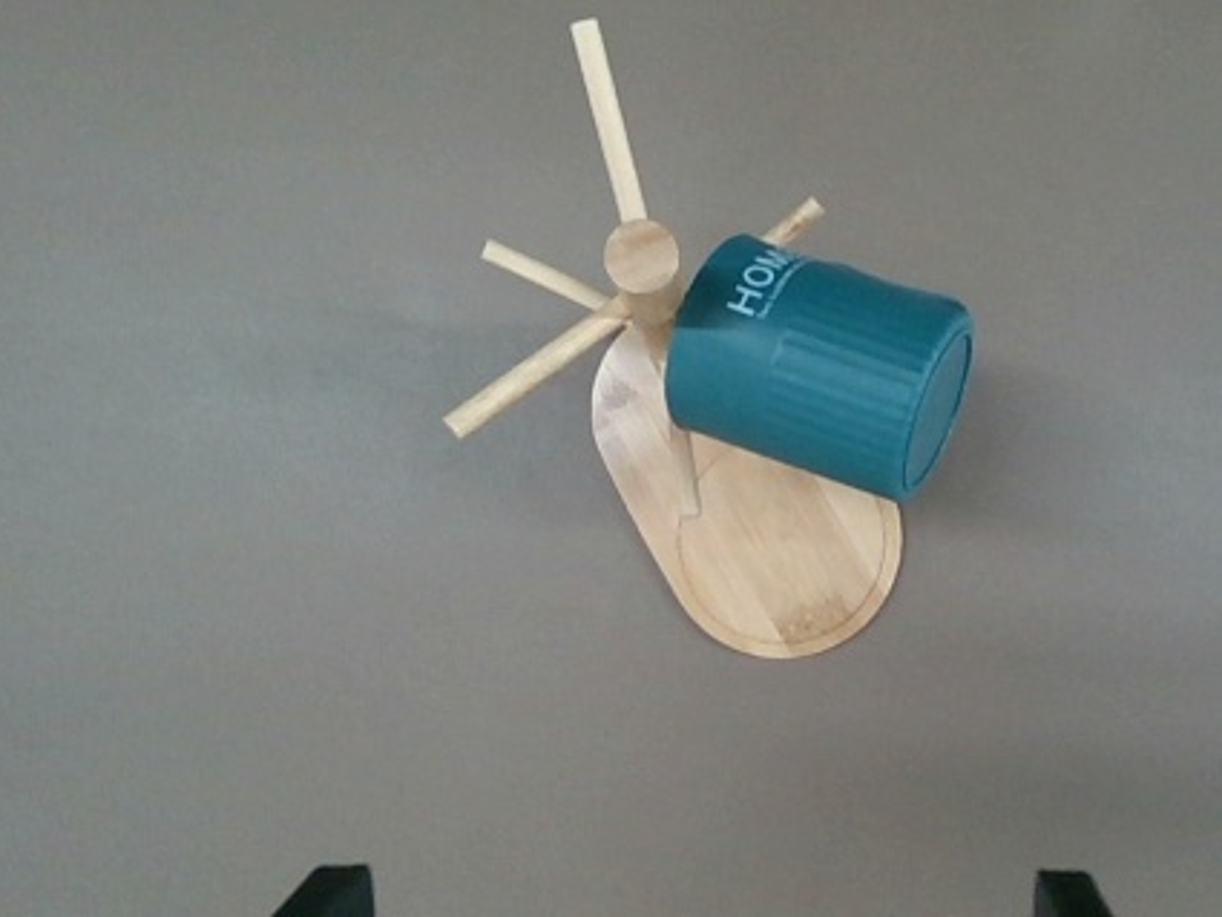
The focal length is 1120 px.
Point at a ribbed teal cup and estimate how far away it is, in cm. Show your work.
Pixel: (818, 366)
Edges: (784, 462), (849, 269)
Span in pixels = √((849 - 784)² + (462 - 269)²) = 204 px
Actual span ≈ 7.6 cm
Depth = focal length × actual span / span in pixels = 1120 × 7.6 / 204 = 41.7 cm
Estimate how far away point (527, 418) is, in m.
0.646
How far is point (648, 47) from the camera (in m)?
0.648
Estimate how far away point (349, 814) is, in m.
0.642
